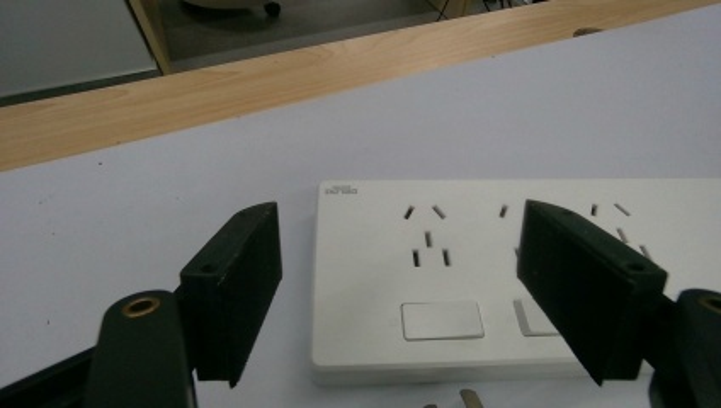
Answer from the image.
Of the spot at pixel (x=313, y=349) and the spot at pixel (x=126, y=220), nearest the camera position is the spot at pixel (x=313, y=349).
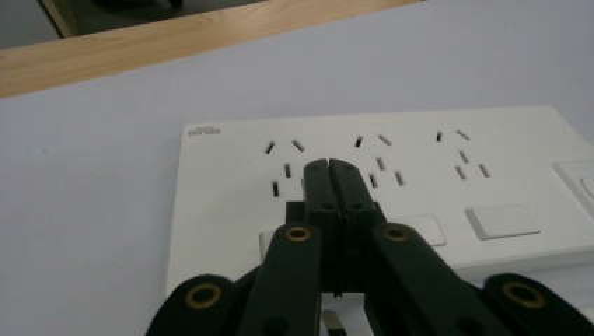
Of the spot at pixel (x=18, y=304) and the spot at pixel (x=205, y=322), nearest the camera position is the spot at pixel (x=205, y=322).
